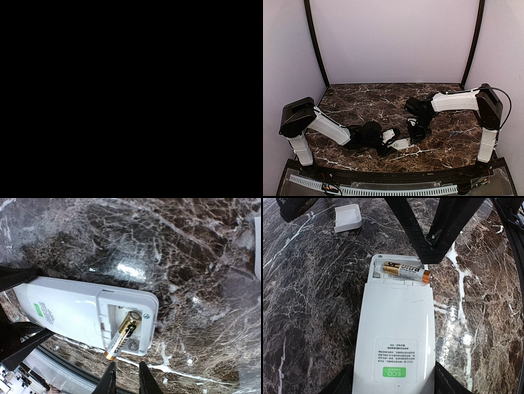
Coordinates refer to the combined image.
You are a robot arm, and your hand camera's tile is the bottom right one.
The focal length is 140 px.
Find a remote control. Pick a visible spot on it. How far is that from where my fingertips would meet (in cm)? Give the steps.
Where the fingertips would meet: at (393, 370), depth ≈ 9.2 cm
Remote control: at (397, 332), depth ≈ 9.3 cm
Forward = object depth − fingertip depth = 9.3 − 9.2 = 0.1 cm
Right of the fingertips ≈ 0.3 cm
Down from the fingertips ≈ -2.9 cm
Straight-line distance = √(forward² + right² + down²) = √(0.1² + 0.3² + (-2.9)²) = 2.9 cm
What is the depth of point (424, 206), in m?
0.191
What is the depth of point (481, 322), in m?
0.114
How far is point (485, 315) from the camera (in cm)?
11.6
